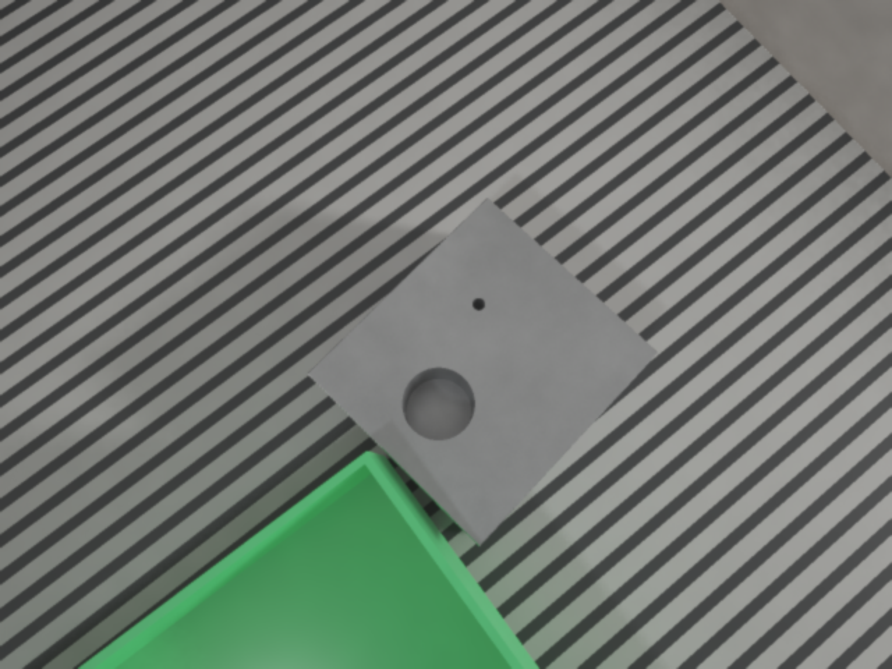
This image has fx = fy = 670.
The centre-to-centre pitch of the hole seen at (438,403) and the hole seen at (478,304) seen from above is 2 inches.
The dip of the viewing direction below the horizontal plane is 79°.
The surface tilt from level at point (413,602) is 0°.
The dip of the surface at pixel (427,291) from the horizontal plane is 0°.
